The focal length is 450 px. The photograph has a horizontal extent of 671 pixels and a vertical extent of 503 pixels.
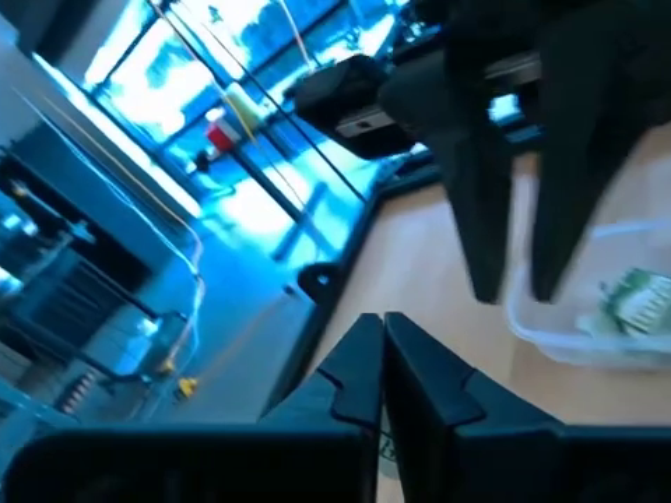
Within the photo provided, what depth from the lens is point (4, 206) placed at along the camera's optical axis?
8.342 ft

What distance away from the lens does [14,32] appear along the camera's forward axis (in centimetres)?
355.5

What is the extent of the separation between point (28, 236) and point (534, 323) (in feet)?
9.711

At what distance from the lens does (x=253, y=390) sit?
6.686 feet

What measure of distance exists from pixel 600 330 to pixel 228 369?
2.201m

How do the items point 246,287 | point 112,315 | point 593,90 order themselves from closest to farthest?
point 593,90, point 246,287, point 112,315

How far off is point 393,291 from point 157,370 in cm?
264.3

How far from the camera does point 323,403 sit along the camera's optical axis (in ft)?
0.210

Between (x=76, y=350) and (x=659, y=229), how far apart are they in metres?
3.136

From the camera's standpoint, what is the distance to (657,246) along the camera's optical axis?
13.52 inches

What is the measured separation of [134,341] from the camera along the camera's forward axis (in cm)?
308.4

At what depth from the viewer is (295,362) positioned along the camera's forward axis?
52.6cm

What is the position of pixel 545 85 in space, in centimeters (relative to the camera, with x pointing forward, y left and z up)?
(13.3, -6.3, 4.9)

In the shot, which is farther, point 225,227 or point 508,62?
point 225,227

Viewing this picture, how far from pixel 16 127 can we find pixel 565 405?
169.74 inches

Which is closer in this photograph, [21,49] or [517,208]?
[517,208]

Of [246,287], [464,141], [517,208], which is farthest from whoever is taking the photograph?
[246,287]

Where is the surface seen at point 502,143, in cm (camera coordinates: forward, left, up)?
(17.7, -6.6, 4.3)

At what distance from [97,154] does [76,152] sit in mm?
215

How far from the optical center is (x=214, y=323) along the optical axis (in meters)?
2.819

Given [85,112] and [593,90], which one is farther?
[85,112]

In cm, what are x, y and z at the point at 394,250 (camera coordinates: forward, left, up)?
(57.7, -7.6, 0.1)

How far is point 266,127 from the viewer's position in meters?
2.104
